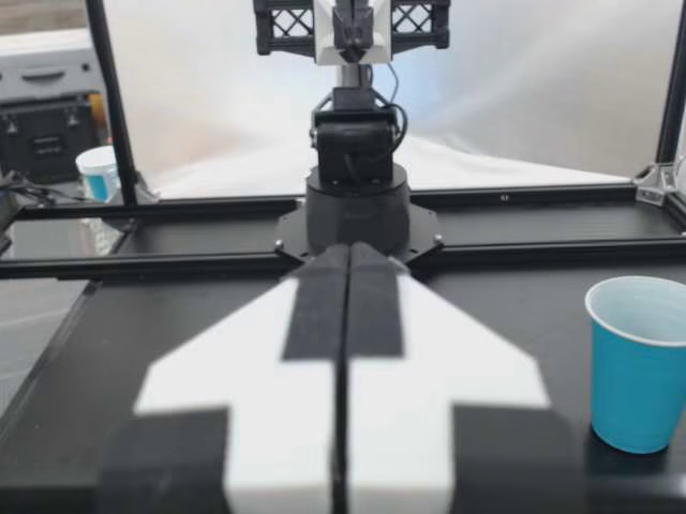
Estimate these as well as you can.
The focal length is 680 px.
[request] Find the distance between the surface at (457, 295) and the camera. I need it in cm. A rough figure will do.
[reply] about 76 centimeters
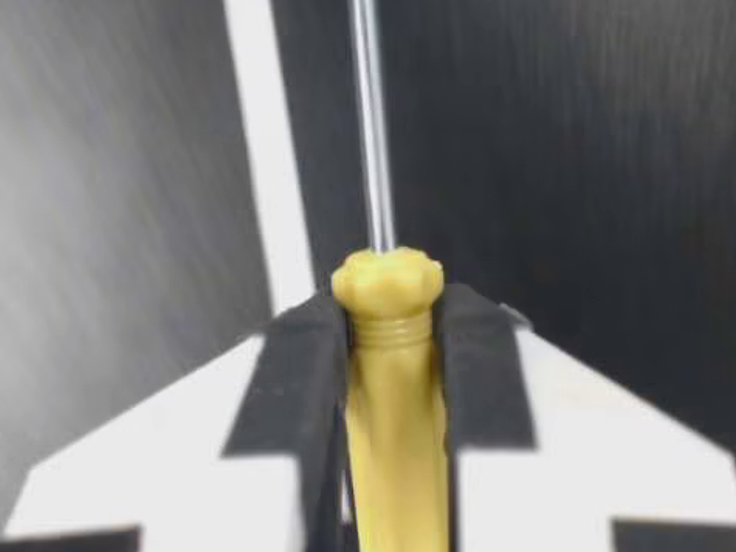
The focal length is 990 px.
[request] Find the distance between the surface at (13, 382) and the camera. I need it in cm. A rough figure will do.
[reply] about 23 centimeters
